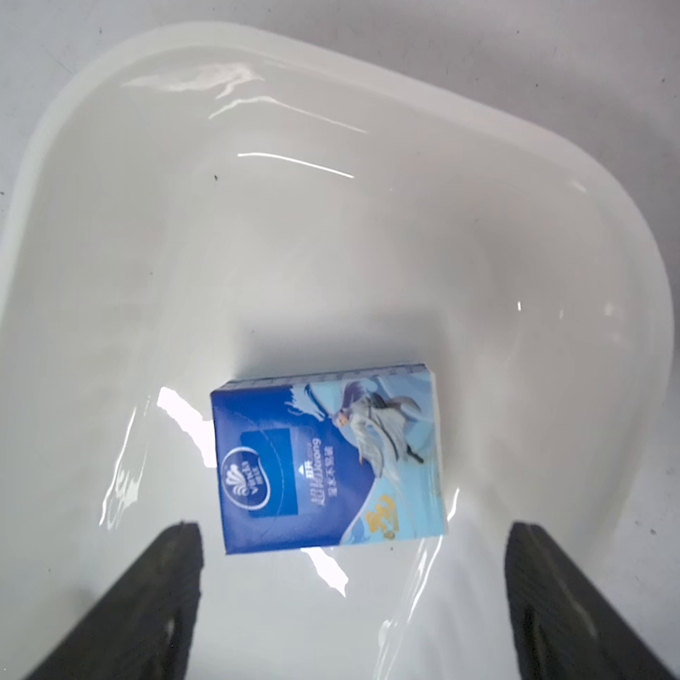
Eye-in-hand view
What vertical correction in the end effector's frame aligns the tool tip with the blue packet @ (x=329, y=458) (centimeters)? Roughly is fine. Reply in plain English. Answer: In gripper coordinates, the vertical correction needed to align with the blue packet @ (x=329, y=458) is 2 cm down.
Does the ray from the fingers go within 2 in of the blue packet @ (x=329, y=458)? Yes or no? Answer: Yes
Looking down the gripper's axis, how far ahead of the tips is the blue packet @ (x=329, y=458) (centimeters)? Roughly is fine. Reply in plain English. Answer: Projected onto the approach axis, the distance from the fingertips to the blue packet @ (x=329, y=458) comes to 4 cm.
